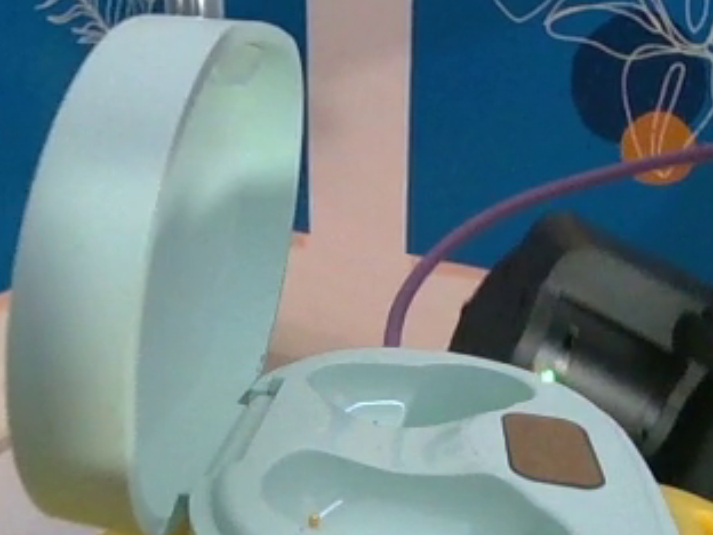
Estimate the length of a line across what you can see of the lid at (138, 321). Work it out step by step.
Actual span ≈ 3.6 cm
Opposite edges: (100, 525), (196, 20)
Apparent span = √((196 − 100)² + (525 − 20)²) = 514 px
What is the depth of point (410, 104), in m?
0.82
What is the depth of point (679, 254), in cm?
74.2
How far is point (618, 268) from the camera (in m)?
0.27
